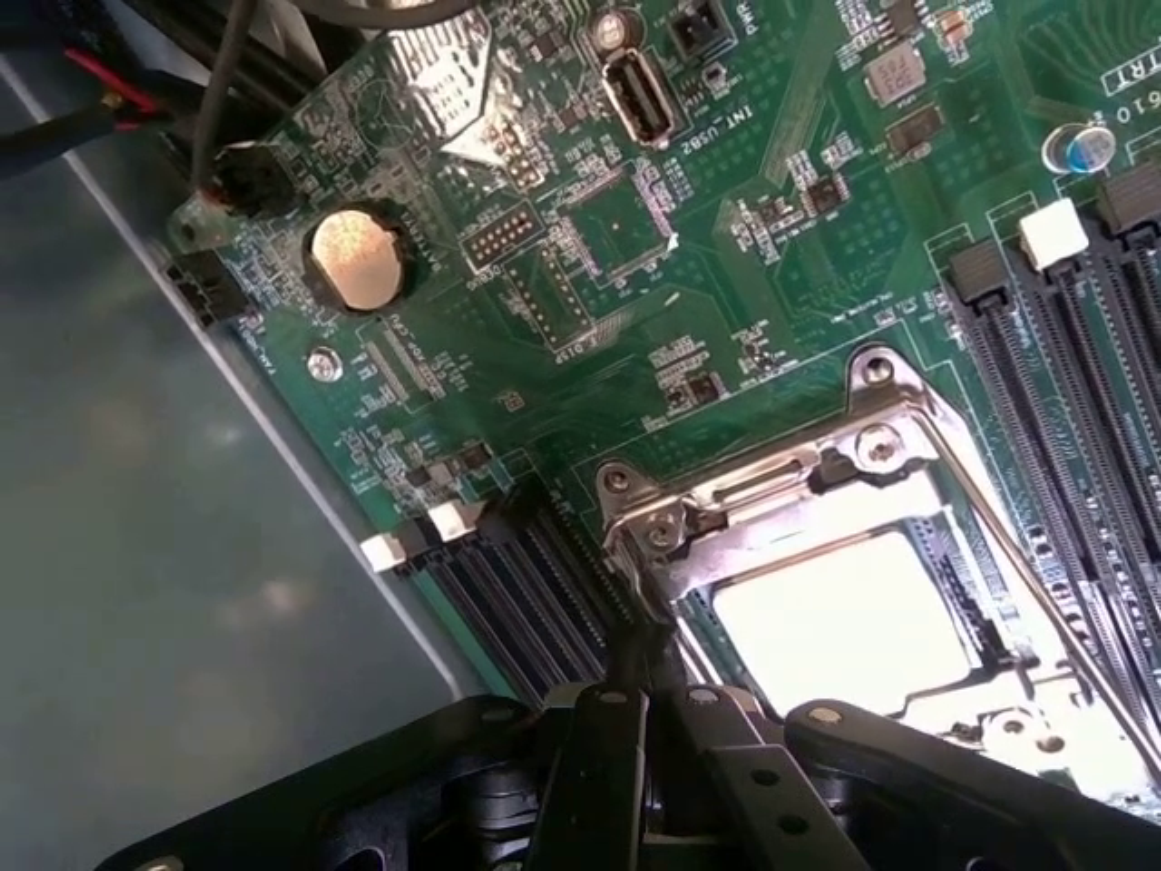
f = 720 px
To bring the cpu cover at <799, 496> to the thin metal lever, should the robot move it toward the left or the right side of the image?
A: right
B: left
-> A
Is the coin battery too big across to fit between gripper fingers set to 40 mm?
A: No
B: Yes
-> A
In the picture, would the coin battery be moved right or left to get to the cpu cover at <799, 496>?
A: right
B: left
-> A
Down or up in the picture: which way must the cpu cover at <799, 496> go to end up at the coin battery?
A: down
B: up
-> B
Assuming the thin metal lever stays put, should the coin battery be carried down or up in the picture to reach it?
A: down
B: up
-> A
